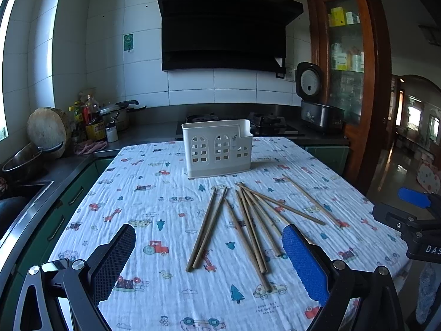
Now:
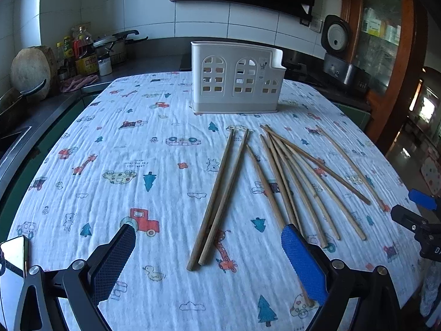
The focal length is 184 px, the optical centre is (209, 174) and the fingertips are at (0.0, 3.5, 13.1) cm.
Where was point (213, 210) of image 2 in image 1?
[201, 238]
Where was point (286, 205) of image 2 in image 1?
[250, 233]
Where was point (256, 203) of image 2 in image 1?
[229, 233]
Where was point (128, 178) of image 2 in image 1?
[146, 223]
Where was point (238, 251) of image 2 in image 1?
[217, 260]
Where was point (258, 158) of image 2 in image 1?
[232, 206]
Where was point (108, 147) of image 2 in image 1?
[129, 204]
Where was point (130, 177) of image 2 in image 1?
[147, 223]
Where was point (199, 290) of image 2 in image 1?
[193, 282]
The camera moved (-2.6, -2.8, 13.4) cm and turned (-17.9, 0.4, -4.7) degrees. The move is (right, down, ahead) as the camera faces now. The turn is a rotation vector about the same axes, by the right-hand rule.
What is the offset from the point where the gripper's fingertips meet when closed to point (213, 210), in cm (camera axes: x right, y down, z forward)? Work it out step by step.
Match in image 1: (201, 238)
Lens distortion: too large to triangulate
Depth by eye ≈ 20.2 cm
Right of the camera = (x − centre x) × depth ÷ focal length = (213 − 209) × 20.2 ÷ 184 = 0.4 cm
Down from the camera = (y − centre y) × depth ÷ focal length = (210 − 174) × 20.2 ÷ 184 = 4.0 cm
Offset = (right, down, depth) − fingertips = (0.4, 4.0, 20.2) − (0.0, 3.5, 13.1) = (0.4, 0.5, 7.1) cm
If I closed now, would that point be between the fingertips? no
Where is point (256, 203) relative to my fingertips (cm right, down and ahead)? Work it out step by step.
Match in image 1: (229, 233)
Lens distortion: small
Corrected for the turn = (229, 233) rotated by (17.9, -0.4, 4.7) degrees = (224, 175)
Shift in x = 224 − 256 = -32 px
Pixels from centre = 224 − 209 = 15 px
Depth = (focal length × move right − pixels from centre × move ahead) ÷ shift = (184 × (-2.6) − 15 × 13.4) ÷ (-32) = (-478.4 − 201) ÷ (-32) = -679.4 ÷ (-32) = 21.2 cm
Right of the camera ≈ 5.6 cm
Down from the camera ≈ 3.5 cm
Offset = (right, down, depth) − fingertips = (5.6, 3.5, 21.2) − (0.0, 3.5, 13.1) = (5.6, 0.0, 8.1) cm
If I closed now, would that point be between the fingertips? no
